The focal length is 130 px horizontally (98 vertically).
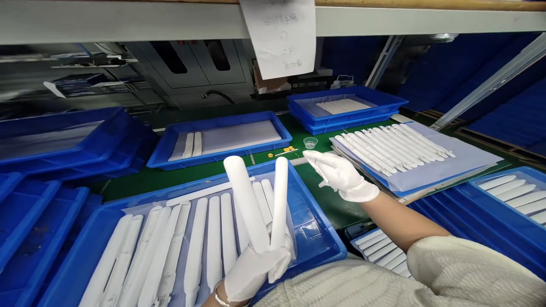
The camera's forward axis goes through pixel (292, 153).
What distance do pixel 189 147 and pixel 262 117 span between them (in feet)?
1.50

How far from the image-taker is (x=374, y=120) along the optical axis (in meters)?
0.78

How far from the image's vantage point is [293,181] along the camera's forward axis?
427 millimetres

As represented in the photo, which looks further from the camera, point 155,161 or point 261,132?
point 261,132

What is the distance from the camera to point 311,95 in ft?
2.89

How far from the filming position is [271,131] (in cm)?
72.8

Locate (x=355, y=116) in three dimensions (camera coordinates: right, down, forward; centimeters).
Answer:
(32.1, -25.1, 67.7)

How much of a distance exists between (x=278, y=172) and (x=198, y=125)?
2.509 ft

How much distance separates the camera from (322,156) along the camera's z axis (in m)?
0.26

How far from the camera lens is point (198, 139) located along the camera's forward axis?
66.6 centimetres

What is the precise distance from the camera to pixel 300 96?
0.86 meters

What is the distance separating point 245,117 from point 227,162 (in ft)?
2.39

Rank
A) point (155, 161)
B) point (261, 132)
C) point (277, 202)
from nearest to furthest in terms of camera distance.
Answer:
point (277, 202) → point (155, 161) → point (261, 132)

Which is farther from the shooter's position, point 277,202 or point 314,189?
point 314,189

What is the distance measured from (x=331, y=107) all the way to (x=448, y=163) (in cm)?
63.9

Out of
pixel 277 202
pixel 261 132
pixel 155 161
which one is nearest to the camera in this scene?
pixel 277 202

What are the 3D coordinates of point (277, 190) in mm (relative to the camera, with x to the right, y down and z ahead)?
(-28, 90, 248)

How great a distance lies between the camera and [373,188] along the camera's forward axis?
25.9cm

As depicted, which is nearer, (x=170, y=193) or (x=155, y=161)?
(x=170, y=193)

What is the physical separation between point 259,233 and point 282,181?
0.12 m

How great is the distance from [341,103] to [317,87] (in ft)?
1.99

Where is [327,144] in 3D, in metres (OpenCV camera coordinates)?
(0.165, -0.059, 0.628)

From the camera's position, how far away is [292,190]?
42.5 centimetres
